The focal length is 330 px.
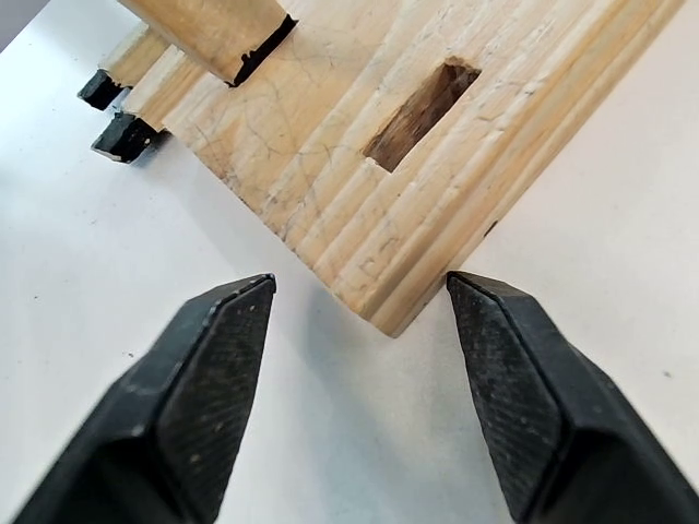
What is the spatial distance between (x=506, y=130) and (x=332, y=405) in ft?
0.30

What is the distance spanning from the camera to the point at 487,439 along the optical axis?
0.07m

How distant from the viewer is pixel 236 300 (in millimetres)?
79

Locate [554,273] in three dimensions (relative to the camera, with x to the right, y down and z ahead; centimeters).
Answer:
(5.7, 0.0, 9.6)

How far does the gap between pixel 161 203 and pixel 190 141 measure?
0.06m

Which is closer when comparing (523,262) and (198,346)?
(198,346)

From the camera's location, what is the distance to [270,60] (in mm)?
129

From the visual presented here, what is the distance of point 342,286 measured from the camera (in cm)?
8.8

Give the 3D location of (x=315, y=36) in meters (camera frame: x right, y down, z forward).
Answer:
(-0.015, -0.089, 0.124)

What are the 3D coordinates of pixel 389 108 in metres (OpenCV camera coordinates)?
(0.010, -0.050, 0.101)

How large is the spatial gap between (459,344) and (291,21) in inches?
5.50

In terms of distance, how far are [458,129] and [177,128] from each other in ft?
0.39

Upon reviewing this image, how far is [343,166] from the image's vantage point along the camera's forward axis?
101mm

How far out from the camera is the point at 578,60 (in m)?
0.09

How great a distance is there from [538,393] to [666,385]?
5.1 centimetres

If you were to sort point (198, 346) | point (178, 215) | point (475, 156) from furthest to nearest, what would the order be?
point (178, 215)
point (475, 156)
point (198, 346)

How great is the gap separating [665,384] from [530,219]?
54mm

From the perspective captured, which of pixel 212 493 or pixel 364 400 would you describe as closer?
pixel 212 493

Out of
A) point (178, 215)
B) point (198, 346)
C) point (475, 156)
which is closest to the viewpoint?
point (198, 346)

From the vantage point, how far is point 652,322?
0.277ft

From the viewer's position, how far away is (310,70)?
0.12 meters

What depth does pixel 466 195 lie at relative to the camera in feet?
0.28
